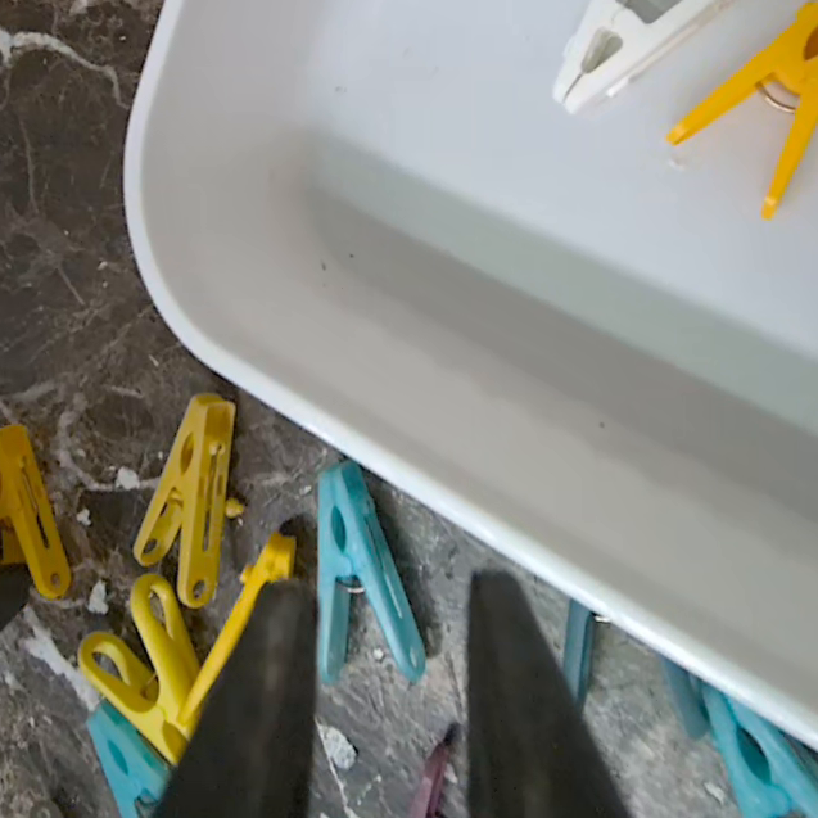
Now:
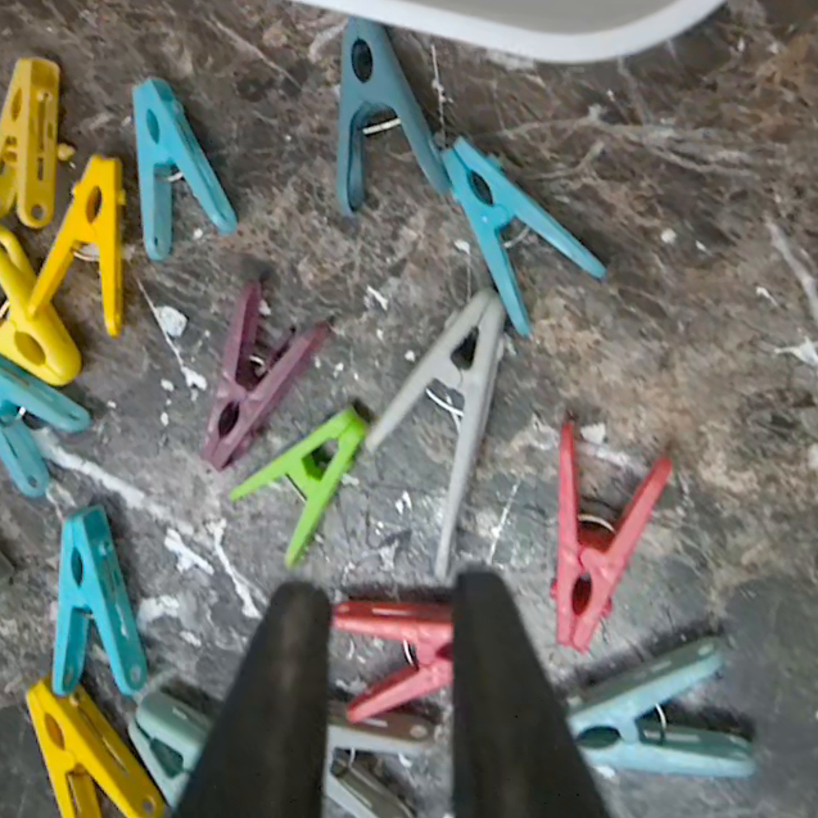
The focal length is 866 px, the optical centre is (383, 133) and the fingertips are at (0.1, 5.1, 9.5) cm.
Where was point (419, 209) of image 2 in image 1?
[659, 724]
